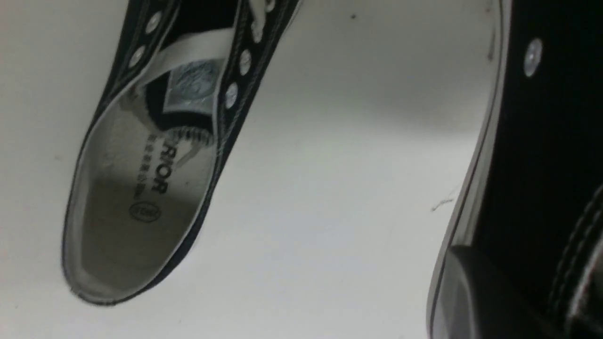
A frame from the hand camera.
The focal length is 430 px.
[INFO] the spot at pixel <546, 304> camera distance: 8.4 cm
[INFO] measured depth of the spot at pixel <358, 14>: 28.0 cm
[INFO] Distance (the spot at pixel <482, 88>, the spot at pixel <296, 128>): 13.3 cm
